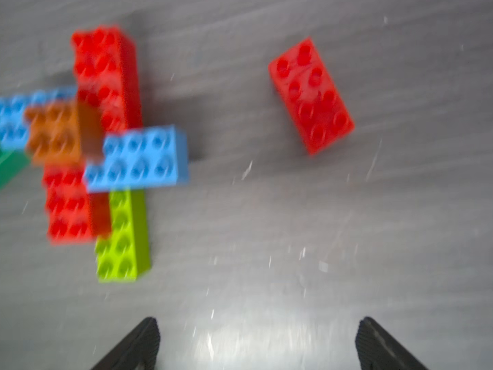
[request] If the wrist camera rolled 180 degrees about its lens axis, on which side of the red lego brick at (299, 75) would the green brick at (122, 250) appear, right or left?
[reply] Right
[request] For a grab at the centre of this view, which way should the robot correct to get the green brick at (122, 250), left or right?
[reply] Left
[request] If pixel rows were numbered from the bottom of the photo upward, which of the green brick at (122, 250) or the red lego brick at (299, 75) would sit on a higher-numbered row?
[reply] The red lego brick
